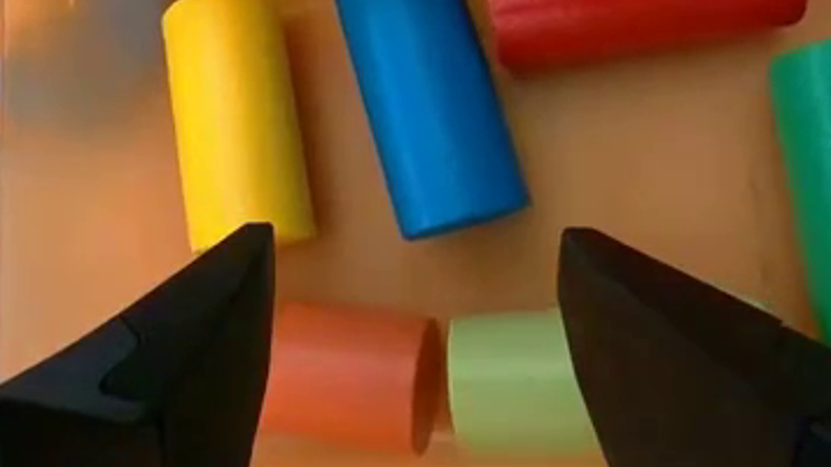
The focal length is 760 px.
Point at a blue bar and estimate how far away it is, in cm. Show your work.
Location: (444, 143)
Edges: (367, 108), (488, 73)
Apparent span = sqrt((488 - 367)^2 + (108 - 73)^2) = 126 px
Physical span ≈ 2.7 cm
Distance from the camera = focal length * physical span / apparent span = 760 * 2.7 / 126 = 16.3 cm
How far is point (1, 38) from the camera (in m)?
0.158
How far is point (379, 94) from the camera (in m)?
0.166
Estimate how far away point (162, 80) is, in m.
0.198
